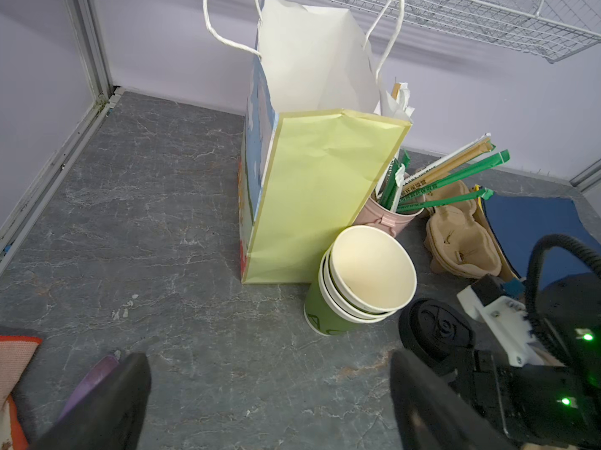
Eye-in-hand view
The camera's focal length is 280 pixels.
> Which way must you shift to be aligned with the bag at (328, 125): left or right?
It's right for the bag at (328, 125).
> What forward distance along the tool axis separates the fingertips from the bag at (328, 125), in mm?
Roughly 158 mm ahead of the tips.
> Homework: given the wrist camera view, must the robot's hand move up or down to point directly at the bag at (328, 125)?
Looks like up.
